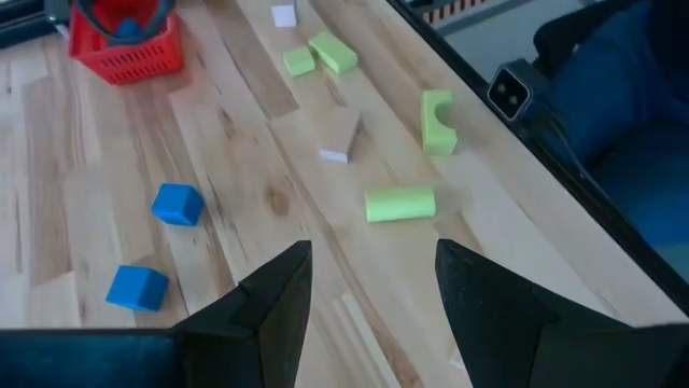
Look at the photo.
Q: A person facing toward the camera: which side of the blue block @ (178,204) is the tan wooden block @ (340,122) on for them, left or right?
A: left
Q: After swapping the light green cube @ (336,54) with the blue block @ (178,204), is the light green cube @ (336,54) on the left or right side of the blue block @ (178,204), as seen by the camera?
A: left
